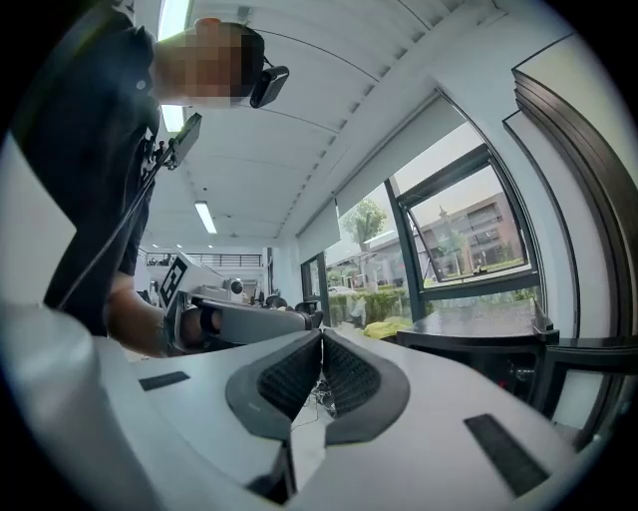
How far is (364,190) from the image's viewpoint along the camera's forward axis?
5.240ft

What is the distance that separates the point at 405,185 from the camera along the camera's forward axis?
1.238 m

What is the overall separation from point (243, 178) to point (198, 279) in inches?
93.34

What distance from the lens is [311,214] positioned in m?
2.657

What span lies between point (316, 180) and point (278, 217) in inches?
57.20

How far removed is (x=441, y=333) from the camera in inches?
11.56

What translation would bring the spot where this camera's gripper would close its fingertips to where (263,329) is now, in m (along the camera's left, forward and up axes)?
(0.045, 0.018, -0.015)

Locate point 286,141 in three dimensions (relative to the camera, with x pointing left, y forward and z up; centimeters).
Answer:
(40.1, 151.6, 135.1)

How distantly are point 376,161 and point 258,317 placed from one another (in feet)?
5.918

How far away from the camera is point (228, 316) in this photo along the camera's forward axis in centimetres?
12.7

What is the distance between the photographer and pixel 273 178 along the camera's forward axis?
208.4 centimetres

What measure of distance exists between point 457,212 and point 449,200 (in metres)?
0.117

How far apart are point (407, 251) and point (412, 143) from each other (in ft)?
3.214

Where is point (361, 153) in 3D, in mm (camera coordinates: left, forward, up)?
(-461, 1475, 1146)

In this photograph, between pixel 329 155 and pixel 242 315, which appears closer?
pixel 242 315

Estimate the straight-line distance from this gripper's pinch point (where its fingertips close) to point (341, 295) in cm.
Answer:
218.5

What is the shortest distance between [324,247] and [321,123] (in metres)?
1.683

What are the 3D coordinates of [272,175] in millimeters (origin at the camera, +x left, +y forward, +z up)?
(706, 2021, 1183)

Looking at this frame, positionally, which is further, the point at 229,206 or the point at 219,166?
the point at 229,206

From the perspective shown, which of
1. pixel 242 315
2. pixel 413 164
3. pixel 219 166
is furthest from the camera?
pixel 219 166

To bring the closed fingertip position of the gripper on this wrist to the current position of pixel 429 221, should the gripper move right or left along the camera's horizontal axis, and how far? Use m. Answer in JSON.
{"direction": "right", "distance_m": 0.953}

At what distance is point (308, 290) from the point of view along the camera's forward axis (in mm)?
3160

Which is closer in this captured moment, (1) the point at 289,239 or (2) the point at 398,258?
(2) the point at 398,258

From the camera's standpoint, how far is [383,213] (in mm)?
1499

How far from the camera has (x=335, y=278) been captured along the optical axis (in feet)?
7.632

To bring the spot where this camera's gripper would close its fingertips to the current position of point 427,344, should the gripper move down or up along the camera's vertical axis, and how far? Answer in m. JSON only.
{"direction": "down", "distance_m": 0.186}

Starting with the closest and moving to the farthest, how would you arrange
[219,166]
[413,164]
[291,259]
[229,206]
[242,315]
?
[242,315]
[413,164]
[219,166]
[229,206]
[291,259]
